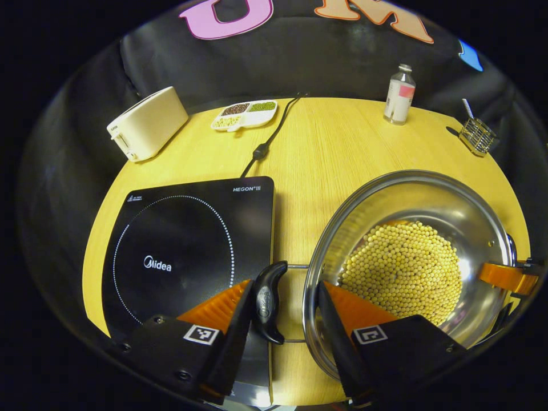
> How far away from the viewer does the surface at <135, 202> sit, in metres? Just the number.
0.228
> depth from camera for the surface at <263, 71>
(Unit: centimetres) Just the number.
40.1
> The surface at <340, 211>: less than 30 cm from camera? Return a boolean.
True
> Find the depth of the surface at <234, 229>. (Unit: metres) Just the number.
0.177
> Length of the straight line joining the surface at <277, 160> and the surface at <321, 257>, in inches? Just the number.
8.2
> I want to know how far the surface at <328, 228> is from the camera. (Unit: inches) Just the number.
5.3
